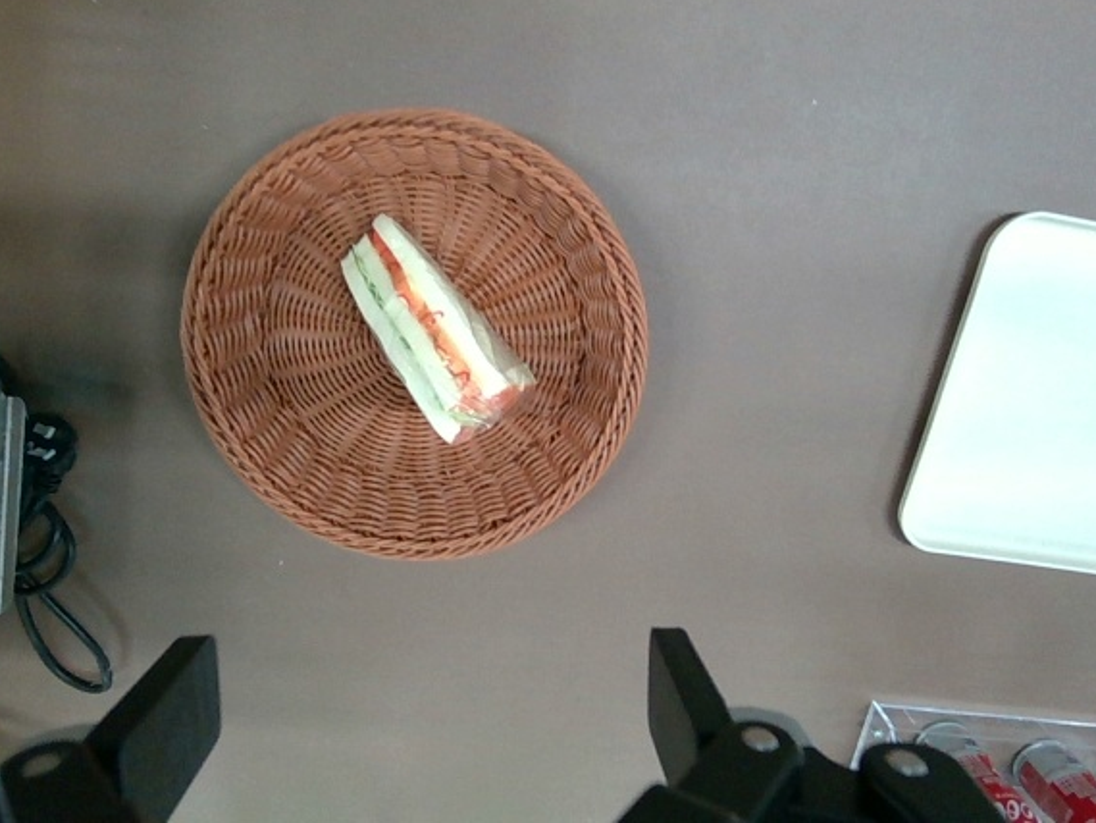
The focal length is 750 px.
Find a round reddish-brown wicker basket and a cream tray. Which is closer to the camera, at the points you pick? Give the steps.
Round reddish-brown wicker basket: pixel (264, 419), depth ≈ 51.0 cm
Cream tray: pixel (1054, 477), depth ≈ 58.6 cm
Comparison: 51.0 < 58.6
Closer to the camera: round reddish-brown wicker basket
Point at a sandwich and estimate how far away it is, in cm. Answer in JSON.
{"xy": [434, 330], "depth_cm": 42.9}
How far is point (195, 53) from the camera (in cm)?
47.5
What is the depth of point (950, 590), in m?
0.61
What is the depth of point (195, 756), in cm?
14.3
